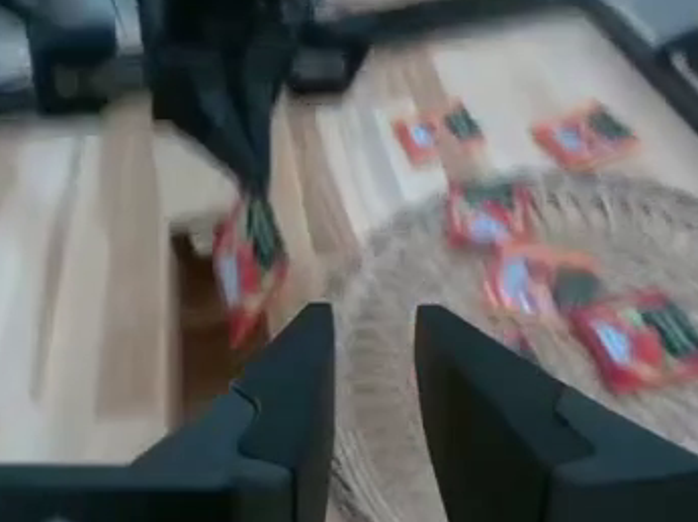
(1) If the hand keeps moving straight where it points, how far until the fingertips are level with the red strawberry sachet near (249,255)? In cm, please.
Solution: ~21.0 centimetres
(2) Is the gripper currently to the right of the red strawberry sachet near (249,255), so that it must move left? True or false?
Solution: True
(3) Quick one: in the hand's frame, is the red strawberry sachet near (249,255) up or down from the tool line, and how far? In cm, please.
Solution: Down 8.3 centimetres
